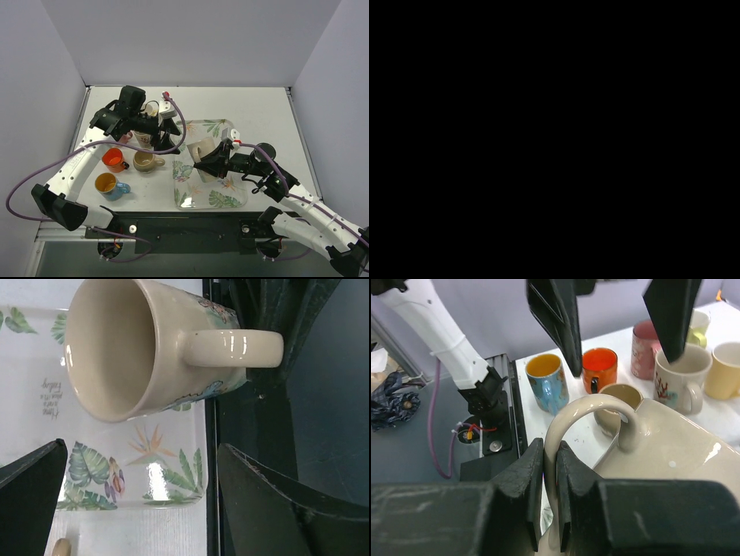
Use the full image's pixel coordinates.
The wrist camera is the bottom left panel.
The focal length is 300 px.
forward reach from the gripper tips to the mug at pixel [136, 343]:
89 millimeters
